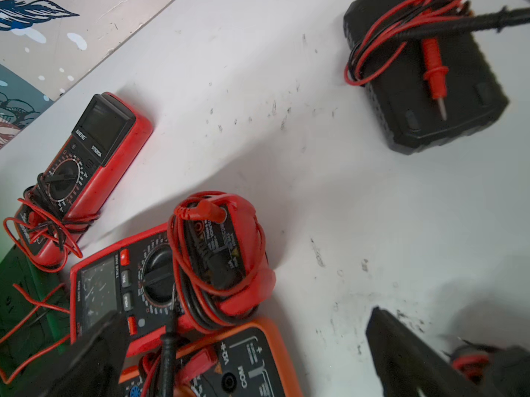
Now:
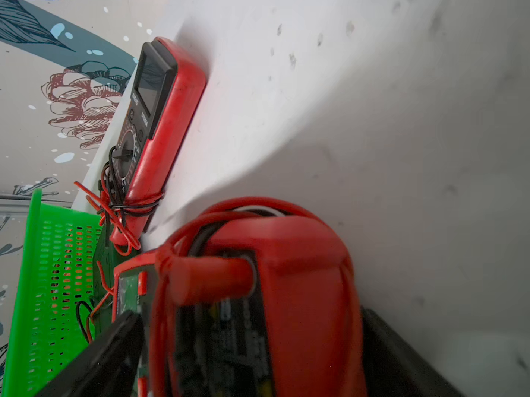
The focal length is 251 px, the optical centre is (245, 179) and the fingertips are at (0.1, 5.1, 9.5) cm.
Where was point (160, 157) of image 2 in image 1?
[106, 182]
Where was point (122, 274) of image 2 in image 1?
[85, 266]
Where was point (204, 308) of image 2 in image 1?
[197, 236]
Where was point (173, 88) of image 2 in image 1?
[131, 131]
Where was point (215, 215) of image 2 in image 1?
[194, 198]
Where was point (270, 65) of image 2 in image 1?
[206, 128]
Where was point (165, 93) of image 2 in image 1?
[123, 134]
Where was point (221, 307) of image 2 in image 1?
[207, 233]
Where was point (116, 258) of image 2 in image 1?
[41, 277]
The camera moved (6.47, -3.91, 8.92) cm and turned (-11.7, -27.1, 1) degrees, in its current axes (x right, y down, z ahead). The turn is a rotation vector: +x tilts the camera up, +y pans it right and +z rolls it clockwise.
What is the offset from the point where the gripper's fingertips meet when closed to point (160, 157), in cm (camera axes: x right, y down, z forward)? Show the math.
Match in image 1: (106, 182)
Lens distortion: small
With the camera's turn undone = (106, 182) rotated by (11.7, 27.1, -1) degrees = (236, 133)
Parallax in x = 236 - 160 = 76 px
Pixels from centre = 236 - 245 = -9 px
Depth = (focal length * move right - pixels from centre * move ahead) / parallax = (251 * 6.47 - (-9) * 8.92) / 76 = (1623.97 - (-80.28)) / 76 = 1704.25 / 76 = 22.4 cm
Right of the camera ~ -7.6 cm
Down from the camera ~ -1.8 cm
Offset = (right, down, depth) - fingertips = (-7.6, -1.8, 22.4) - (0.1, 5.1, 9.5) = (-7.7, -6.9, 12.9) cm
Would closing now pinch that exact spot? no
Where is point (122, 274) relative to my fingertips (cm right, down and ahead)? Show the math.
Match in image 1: (85, 266)
Lens distortion: small
With the camera's turn undone = (85, 266) rotated by (11.7, 27.1, -1) degrees = (226, 204)
Parallax in x = 226 - 122 = 104 px
Pixels from centre = 226 - 245 = -19 px
Depth = (focal length * move right - pixels from centre * move ahead) / parallax = (251 * 6.47 - (-19) * 8.92) / 104 = (1623.97 - (-169.48)) / 104 = 1793.45 / 104 = 17.2 cm
Right of the camera ~ -8.5 cm
Down from the camera ~ 6.1 cm
Offset = (right, down, depth) - fingertips = (-8.5, 6.1, 17.2) - (0.1, 5.1, 9.5) = (-8.6, 1.0, 7.7) cm
Would closing now pinch that exact spot? no
